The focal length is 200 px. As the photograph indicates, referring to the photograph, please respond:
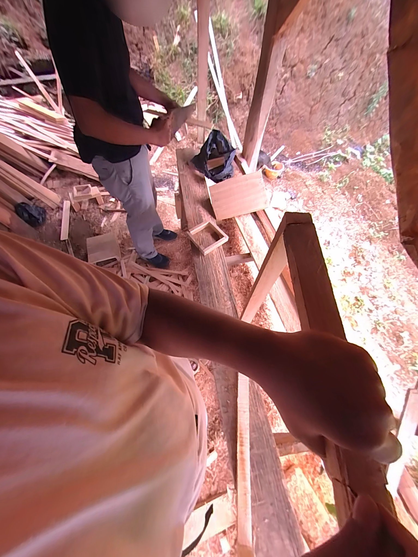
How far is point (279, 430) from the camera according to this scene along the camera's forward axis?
1038mm

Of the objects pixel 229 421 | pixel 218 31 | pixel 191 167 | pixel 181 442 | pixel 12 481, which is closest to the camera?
pixel 12 481

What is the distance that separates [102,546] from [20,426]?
0.411 feet

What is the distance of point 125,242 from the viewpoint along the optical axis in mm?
1787

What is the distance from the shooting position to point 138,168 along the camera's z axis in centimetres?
99.6

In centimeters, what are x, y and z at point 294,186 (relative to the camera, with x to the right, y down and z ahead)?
(104.3, -112.6, 245.6)

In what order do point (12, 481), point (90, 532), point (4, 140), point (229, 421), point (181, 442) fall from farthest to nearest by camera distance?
point (4, 140) → point (229, 421) → point (181, 442) → point (90, 532) → point (12, 481)

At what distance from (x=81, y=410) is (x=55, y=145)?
2607 mm

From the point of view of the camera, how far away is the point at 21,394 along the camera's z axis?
0.150 meters

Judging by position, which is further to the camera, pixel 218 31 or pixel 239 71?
pixel 239 71

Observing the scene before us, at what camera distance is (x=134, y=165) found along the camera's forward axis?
979 mm

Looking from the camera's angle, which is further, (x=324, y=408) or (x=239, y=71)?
(x=239, y=71)

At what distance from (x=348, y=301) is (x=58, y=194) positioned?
3056 millimetres

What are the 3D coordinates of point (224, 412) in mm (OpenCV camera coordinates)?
(52, 461, 691)

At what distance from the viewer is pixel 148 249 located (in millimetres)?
1525

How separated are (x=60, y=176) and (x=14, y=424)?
266.0 cm

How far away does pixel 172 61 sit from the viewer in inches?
72.81

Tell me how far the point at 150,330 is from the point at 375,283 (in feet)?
8.116

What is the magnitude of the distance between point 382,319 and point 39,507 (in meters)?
2.582

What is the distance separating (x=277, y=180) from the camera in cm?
248.3

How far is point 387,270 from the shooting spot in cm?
211.4

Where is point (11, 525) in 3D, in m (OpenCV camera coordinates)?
(-0.124, 0.155, 0.126)

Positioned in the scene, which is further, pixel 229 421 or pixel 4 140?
pixel 4 140
